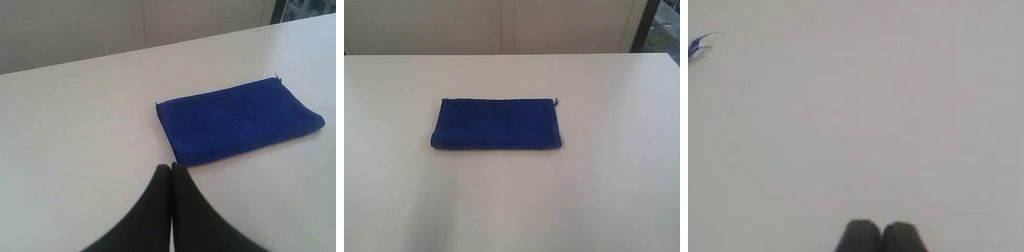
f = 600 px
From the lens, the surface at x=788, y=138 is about 41.1 centimeters away.
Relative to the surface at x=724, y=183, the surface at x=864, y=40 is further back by 13.6 centimeters.
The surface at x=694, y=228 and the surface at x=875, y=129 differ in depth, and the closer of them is the surface at x=694, y=228.
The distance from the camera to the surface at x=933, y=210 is 35.0 centimeters.
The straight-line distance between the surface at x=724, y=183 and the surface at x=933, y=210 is 13.1 centimeters.
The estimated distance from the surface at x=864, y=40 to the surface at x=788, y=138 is 14.2 centimeters.
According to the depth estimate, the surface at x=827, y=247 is 33.2 centimeters from the camera.
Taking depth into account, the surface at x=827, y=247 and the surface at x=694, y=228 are 7.9 centimeters apart.
